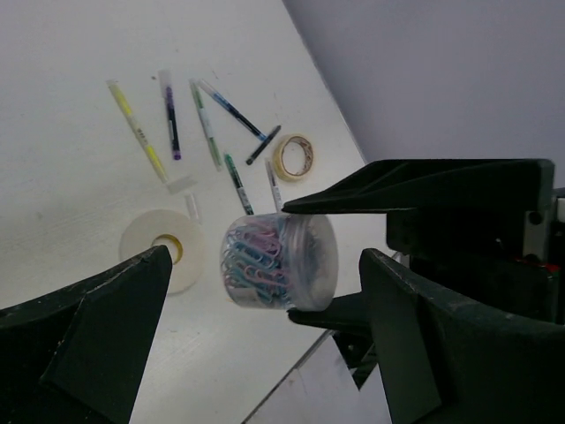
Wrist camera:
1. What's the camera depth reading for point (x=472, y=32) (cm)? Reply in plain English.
About 60.6 centimeters from the camera.
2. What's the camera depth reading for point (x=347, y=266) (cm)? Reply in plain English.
About 66.4 centimeters from the camera.
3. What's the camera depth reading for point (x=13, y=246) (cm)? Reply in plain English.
About 35.7 centimeters from the camera.
